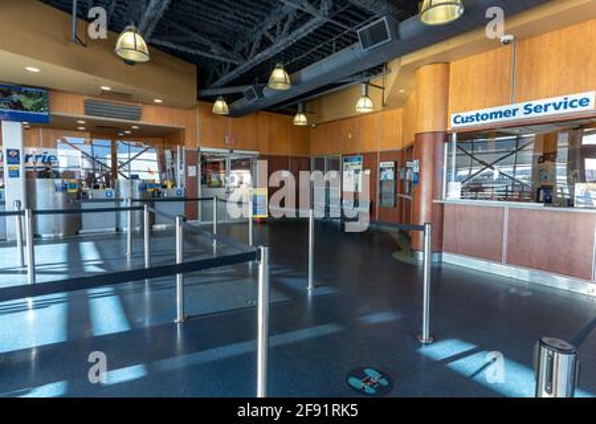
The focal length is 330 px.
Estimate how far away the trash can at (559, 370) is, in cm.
113.8
